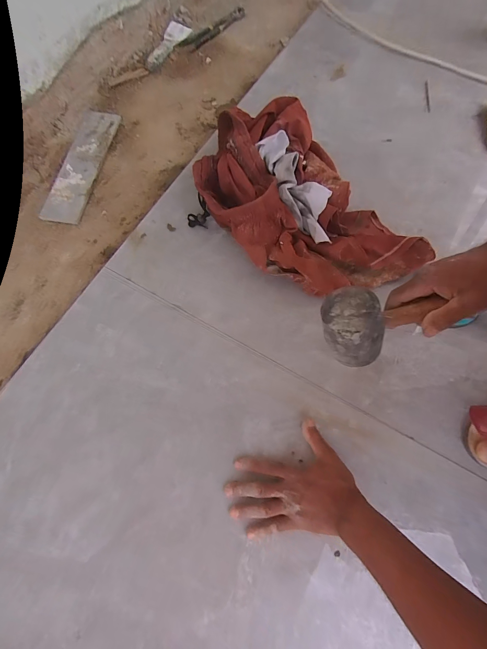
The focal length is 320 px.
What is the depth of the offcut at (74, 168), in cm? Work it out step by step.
Edges: (108, 112), (57, 223)
Physical size ≈ 26.8 cm
Size in pixels = √((108 - 57)² + (223 - 112)²) = 122 px
Distance = focal length × physical size / size in pixels = 320 × 26.8 / 122 = 70.3 cm
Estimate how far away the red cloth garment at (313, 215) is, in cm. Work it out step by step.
Edges: (221, 112), (379, 286)
Physical size ≈ 41.3 cm
Size in pixels = √((379 - 221)² + (286 - 112)²) = 235 px
Distance = focal length × physical size / size in pixels = 320 × 41.3 / 235 = 56.2 cm
